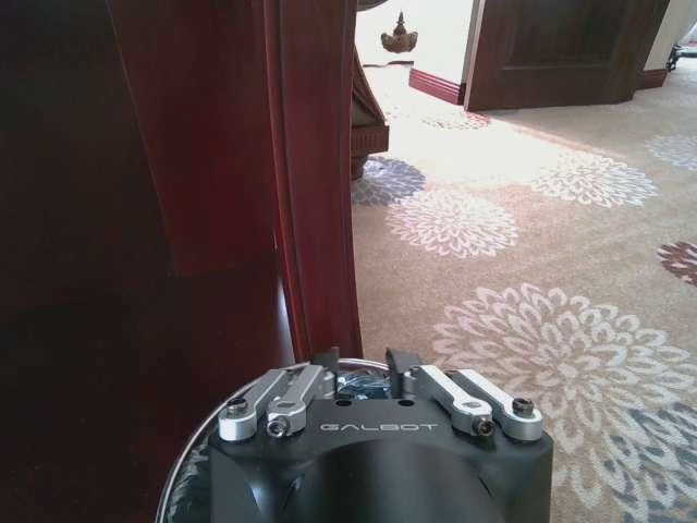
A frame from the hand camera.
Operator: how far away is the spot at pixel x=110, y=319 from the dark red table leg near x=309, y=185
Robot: 49.3 centimetres
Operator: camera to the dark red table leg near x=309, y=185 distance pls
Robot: 35.6 centimetres
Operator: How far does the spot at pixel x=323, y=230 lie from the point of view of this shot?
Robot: 37.7 centimetres
